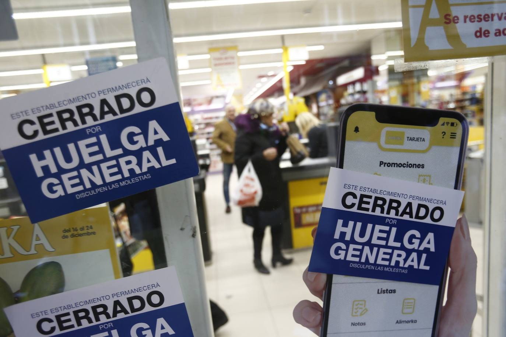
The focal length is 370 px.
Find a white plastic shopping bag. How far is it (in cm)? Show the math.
Location: (247, 188)
Opposite edges: (244, 206), (251, 160)
Size in pixels = sqrt((251 - 244)**2 + (206 - 160)**2) = 47 px
Actual size ~ 39.6 cm
Depth = focal length * actual size / size in pixels = 370 * 39.6 / 47 = 311.7 cm
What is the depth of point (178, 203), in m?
1.64
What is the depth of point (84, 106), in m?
1.48
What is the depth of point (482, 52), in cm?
167.8
